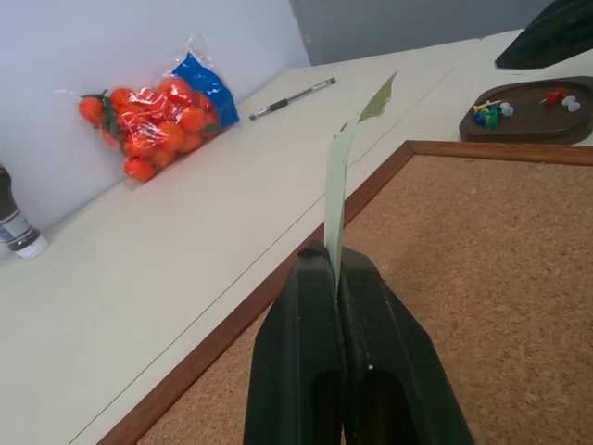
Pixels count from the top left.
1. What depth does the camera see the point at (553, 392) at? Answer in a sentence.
The point at (553, 392) appears at a camera distance of 126 mm.
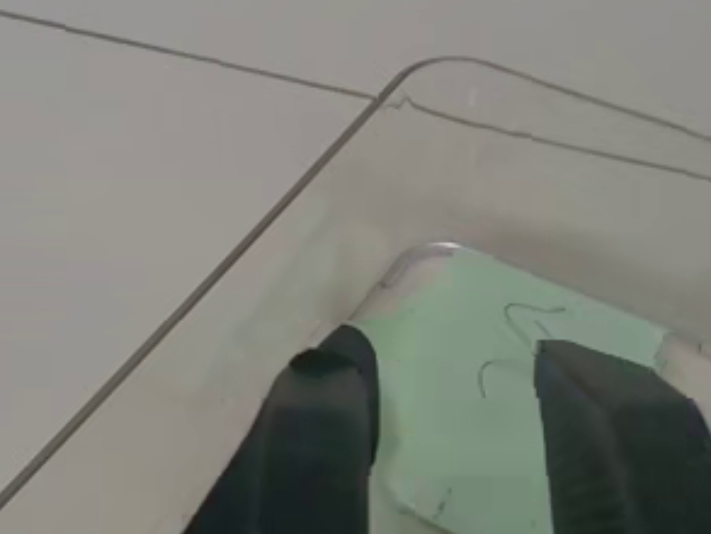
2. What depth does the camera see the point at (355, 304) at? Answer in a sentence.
The point at (355, 304) appears at a camera distance of 226 mm.
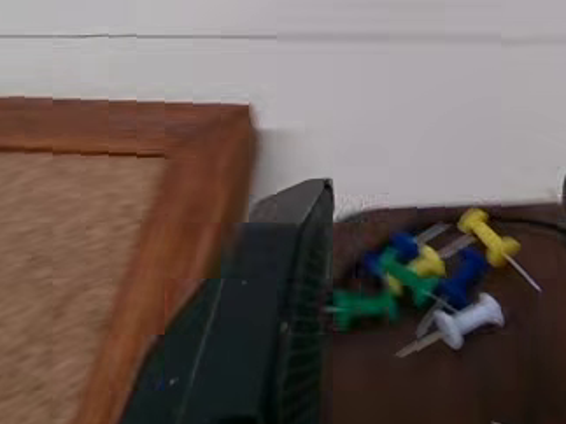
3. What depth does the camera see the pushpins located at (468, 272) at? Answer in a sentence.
The pushpins located at (468, 272) appears at a camera distance of 155 mm.
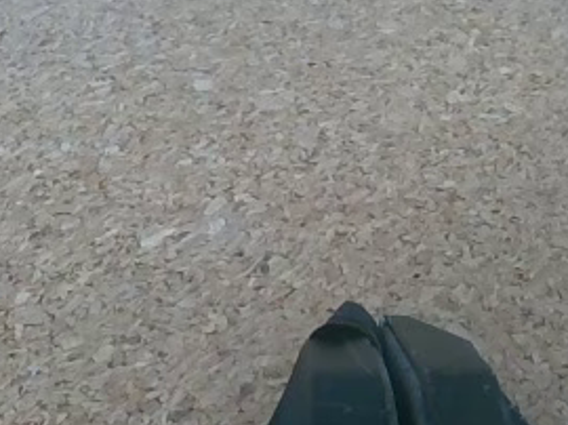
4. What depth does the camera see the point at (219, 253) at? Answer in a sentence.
The point at (219, 253) appears at a camera distance of 118 mm.
